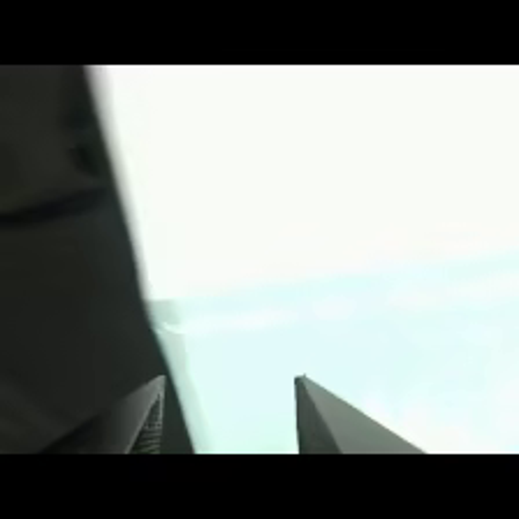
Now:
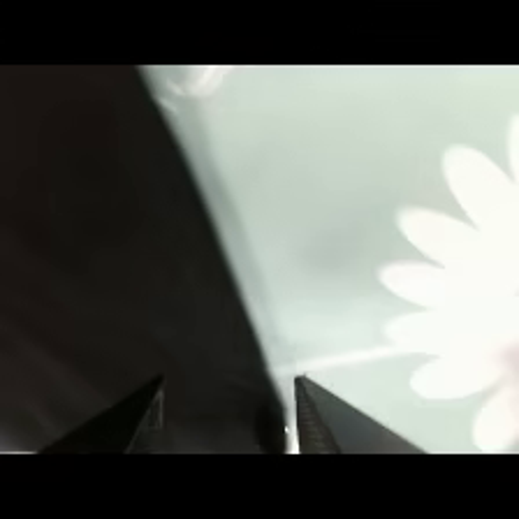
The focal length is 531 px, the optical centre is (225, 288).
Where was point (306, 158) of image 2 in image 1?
[258, 366]
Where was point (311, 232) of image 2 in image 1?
[254, 404]
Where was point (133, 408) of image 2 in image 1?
on the gripper
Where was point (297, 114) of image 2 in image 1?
[257, 342]
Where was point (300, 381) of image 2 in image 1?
on the gripper
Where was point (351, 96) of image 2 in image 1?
[291, 342]
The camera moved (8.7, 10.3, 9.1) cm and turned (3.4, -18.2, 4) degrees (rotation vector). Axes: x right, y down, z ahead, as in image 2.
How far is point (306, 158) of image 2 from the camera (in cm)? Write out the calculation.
In image 1: (258, 366)
Lens distortion: small
Corrected for the turn = (258, 366) rotated by (-3.4, 18.2, -4) degrees = (445, 397)
Shift in y = 397 - 158 = 239 px
Pixels from centre = 397 - 288 = 109 px
Depth = (focal length * move down - pixels from centre * move ahead) / shift = (531 * 10.3 - 109 * 9.1) / 239 = (5469.3 - 991.9) / 239 = 4477.4 / 239 = 18.7 cm
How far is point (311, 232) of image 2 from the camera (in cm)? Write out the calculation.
In image 1: (254, 404)
Lens distortion: small
Corrected for the turn = (254, 404) rotated by (-3.4, 18.2, -4) degrees = (444, 439)
Shift in y = 439 - 232 = 207 px
Pixels from centre = 439 - 288 = 151 px
Depth = (focal length * move down - pixels from centre * move ahead) / shift = (531 * 10.3 - 151 * 9.1) / 207 = (5469.3 - 1374.1) / 207 = 4095.2 / 207 = 19.8 cm
